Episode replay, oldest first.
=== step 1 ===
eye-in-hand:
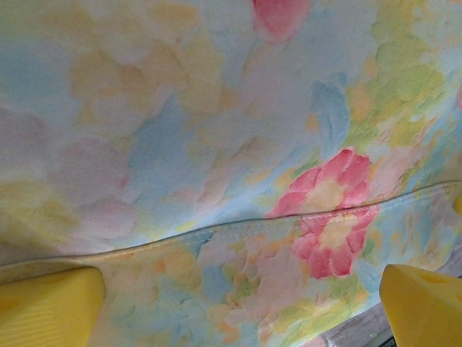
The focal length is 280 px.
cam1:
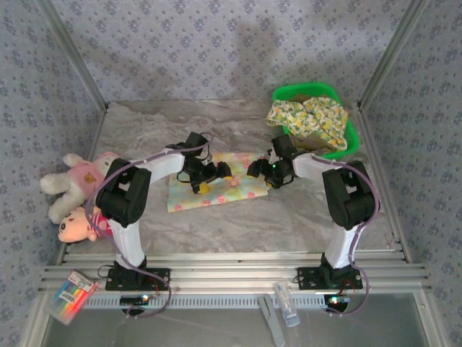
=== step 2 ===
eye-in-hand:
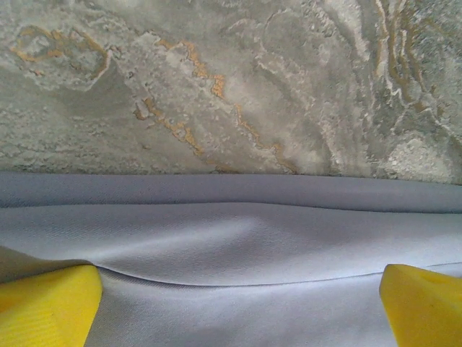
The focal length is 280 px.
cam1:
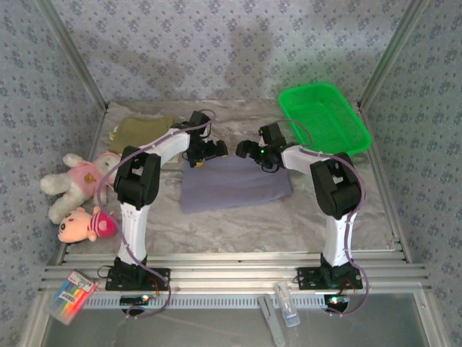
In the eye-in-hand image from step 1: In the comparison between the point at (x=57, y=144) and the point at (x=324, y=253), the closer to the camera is the point at (x=57, y=144).
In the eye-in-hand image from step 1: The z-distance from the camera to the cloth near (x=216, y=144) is 85 millimeters.
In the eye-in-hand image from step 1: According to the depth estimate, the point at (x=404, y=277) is 81 millimeters from the camera.
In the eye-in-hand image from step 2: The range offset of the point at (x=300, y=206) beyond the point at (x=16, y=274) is 34 millimeters.
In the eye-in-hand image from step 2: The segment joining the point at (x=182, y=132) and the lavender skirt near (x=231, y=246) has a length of 43 millimeters.
